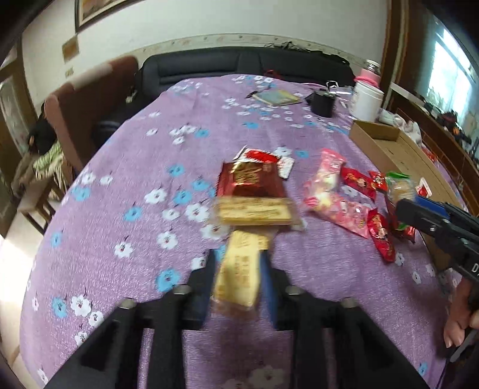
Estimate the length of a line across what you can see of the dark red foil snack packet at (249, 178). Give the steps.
Physical span ≈ 7.2 cm
Edge pixels: (218, 178), (282, 179)
Span in the image = √((282 − 218)² + (179 − 178)²) = 64 px
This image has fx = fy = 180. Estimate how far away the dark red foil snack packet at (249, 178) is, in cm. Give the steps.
Distance from the camera = focal length × physical span / span in the image = 180 × 7.2 / 64 = 20.2 cm
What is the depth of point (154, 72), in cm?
109.1
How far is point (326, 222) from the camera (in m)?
0.183
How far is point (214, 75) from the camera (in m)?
1.142
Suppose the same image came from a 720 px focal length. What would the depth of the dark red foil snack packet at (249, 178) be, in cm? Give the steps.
Distance from the camera = focal length × physical span / span in the image = 720 × 7.2 / 64 = 81.0 cm
